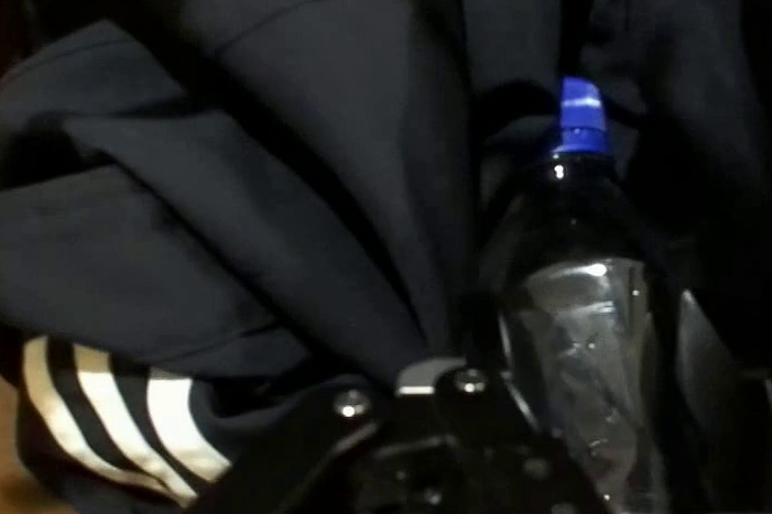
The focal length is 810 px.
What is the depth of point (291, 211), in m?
0.158
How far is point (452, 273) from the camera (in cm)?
16.0
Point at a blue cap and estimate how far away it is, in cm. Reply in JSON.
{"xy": [583, 107], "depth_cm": 18.5}
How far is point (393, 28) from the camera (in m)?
0.156
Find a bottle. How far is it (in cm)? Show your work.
Position in the image: (573, 277)
Edges: (501, 329), (666, 286)
Span in pixels = √((666 - 501)² + (329 - 286)²) = 171 px
Physical span ≈ 3.4 cm
Depth = focal length · physical span / span in pixels = 810 · 3.4 / 171 = 16.1 cm
